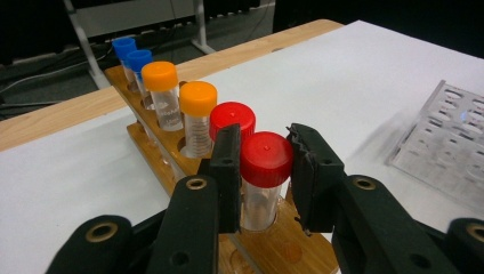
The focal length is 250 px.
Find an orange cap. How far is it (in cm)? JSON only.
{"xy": [159, 71], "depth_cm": 15.0}
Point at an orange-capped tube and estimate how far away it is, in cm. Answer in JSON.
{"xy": [196, 90], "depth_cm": 13.7}
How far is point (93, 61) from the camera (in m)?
1.45
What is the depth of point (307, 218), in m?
0.08
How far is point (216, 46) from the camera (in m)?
1.93
